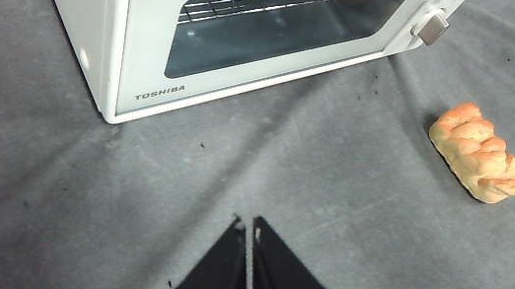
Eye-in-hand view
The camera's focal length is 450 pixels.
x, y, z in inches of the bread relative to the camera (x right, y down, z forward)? (9.2, 1.9, 17.3)
